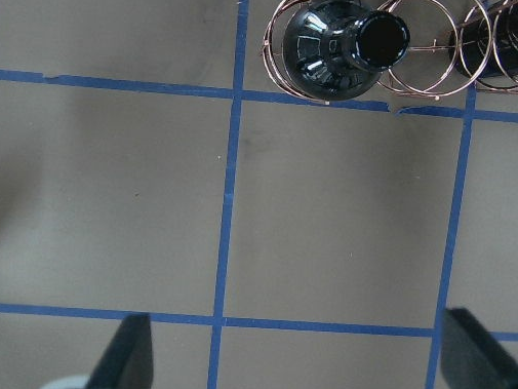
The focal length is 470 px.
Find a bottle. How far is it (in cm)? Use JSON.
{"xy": [335, 28], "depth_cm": 28.2}
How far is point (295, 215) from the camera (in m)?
0.489
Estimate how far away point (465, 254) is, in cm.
50.2
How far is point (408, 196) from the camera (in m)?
0.492
